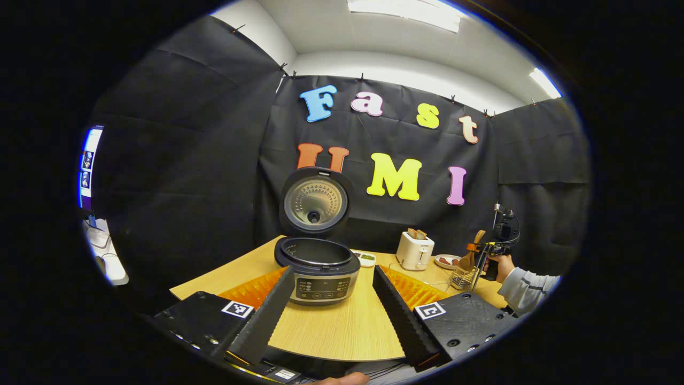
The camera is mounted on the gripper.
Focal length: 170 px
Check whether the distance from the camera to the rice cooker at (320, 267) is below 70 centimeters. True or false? true
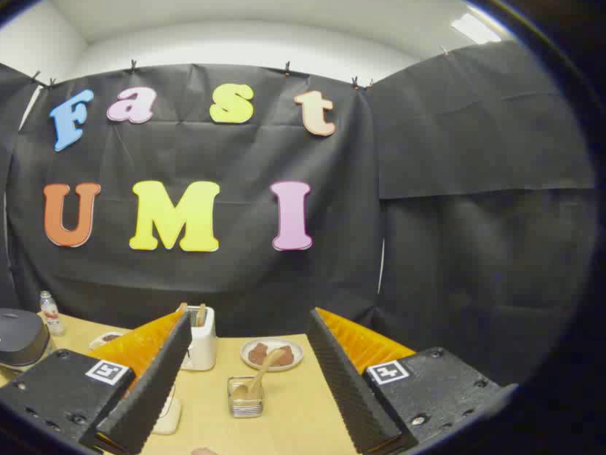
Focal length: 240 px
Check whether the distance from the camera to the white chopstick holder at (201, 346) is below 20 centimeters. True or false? false
